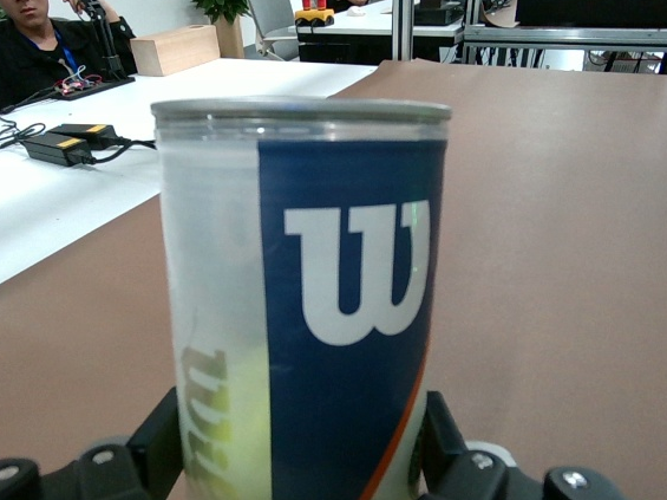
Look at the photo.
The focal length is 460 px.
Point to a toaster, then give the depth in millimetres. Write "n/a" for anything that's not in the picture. n/a
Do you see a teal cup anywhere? No.
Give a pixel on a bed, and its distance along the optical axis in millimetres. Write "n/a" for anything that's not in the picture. n/a
